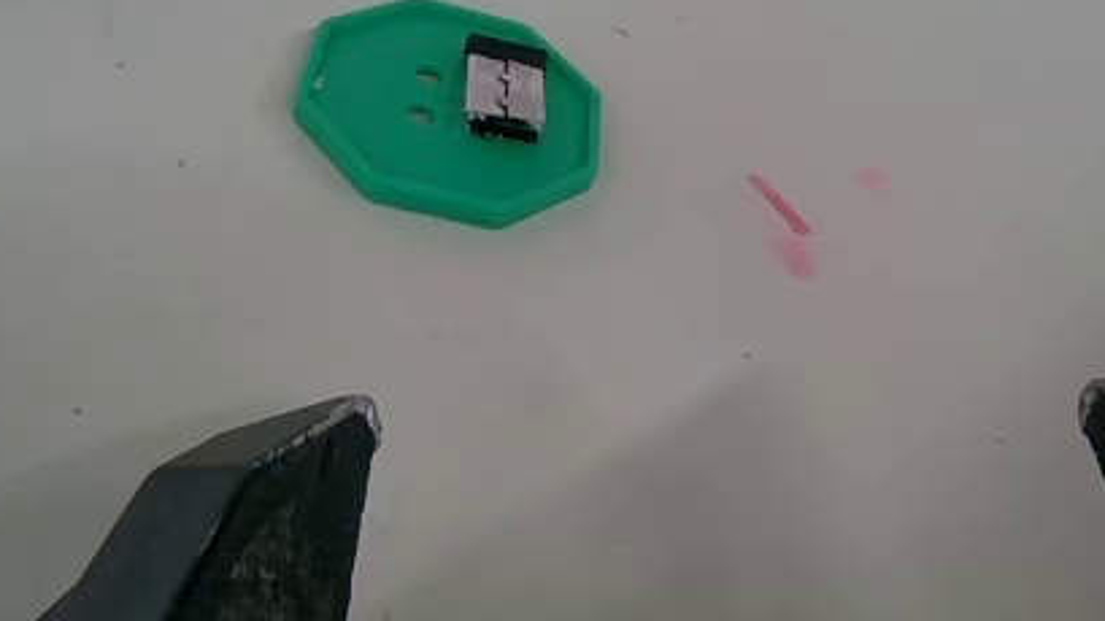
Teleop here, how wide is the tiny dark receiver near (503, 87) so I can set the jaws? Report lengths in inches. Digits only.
0.5

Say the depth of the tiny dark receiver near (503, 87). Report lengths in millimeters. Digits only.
159

